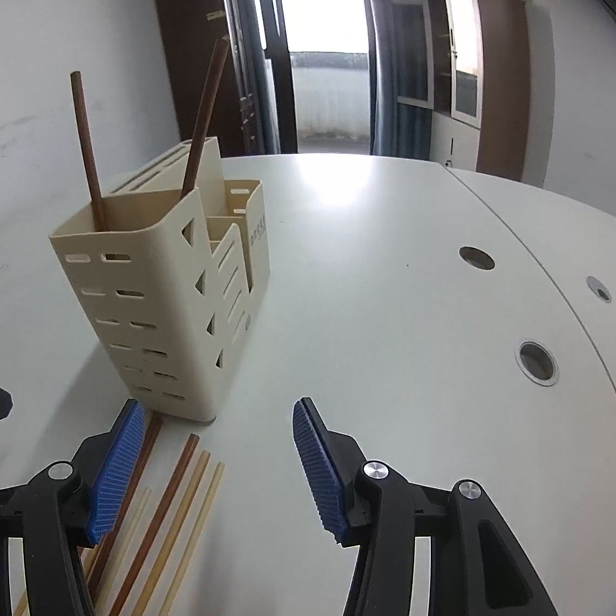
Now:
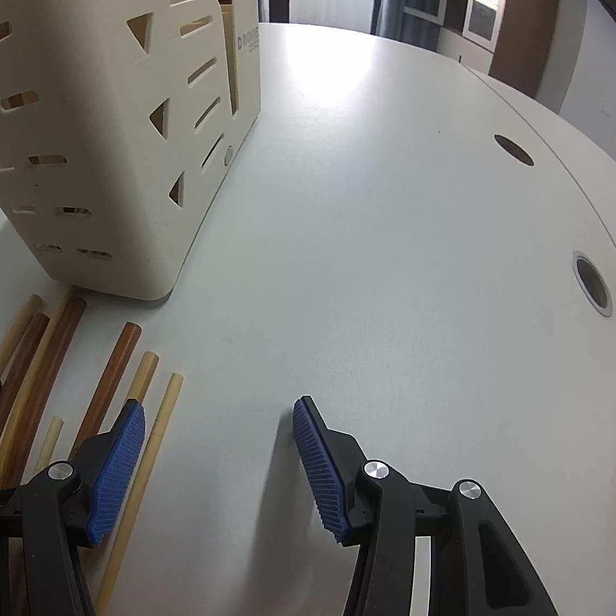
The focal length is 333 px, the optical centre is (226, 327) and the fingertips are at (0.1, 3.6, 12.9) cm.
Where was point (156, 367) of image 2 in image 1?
[208, 460]
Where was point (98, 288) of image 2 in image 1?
[170, 412]
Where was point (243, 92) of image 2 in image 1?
[256, 273]
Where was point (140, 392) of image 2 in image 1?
[199, 476]
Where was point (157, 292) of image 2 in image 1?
[209, 417]
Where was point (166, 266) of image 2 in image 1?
[212, 394]
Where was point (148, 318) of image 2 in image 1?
[203, 431]
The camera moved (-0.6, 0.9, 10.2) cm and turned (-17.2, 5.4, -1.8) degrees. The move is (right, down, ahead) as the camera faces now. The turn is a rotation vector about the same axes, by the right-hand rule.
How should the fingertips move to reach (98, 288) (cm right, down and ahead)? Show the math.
In image 1: (170, 412)
Lens distortion: too large to triangulate
Depth by eye ≈ 15.5 cm
Right of the camera ≈ -6.3 cm
Down from the camera ≈ -1.9 cm
Offset = (right, down, depth) - fingertips = (-6.3, -1.9, 15.5) - (0.1, 3.6, 12.9) = (-6.4, -5.5, 2.6) cm
Between the fingers? no
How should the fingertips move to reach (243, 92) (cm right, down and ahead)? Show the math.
In image 1: (256, 273)
Lens distortion: too large to triangulate
Depth by eye ≈ 18.1 cm
Right of the camera ≈ 1.1 cm
Down from the camera ≈ -15.7 cm
Offset = (right, down, depth) - fingertips = (1.1, -15.7, 18.1) - (0.1, 3.6, 12.9) = (1.0, -19.3, 5.2) cm
Between the fingers? no
